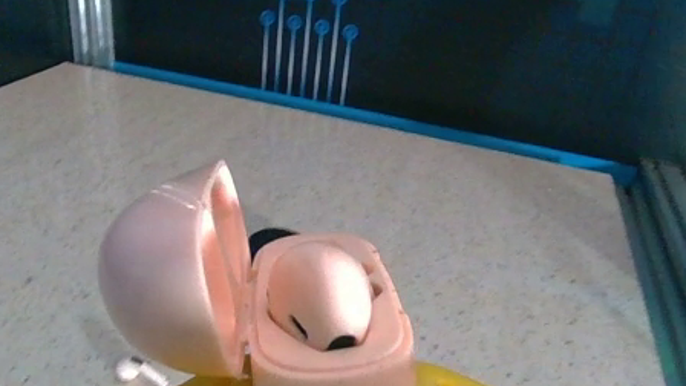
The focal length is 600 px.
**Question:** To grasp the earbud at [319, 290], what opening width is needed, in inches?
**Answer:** ~0.5 in

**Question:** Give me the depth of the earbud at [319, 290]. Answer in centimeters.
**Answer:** ~6.9 cm

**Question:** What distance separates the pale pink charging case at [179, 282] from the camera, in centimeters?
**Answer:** ~6.4 cm

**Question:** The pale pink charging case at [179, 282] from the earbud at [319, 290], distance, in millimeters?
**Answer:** ~16 mm

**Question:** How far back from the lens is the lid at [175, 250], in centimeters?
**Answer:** ~6.5 cm

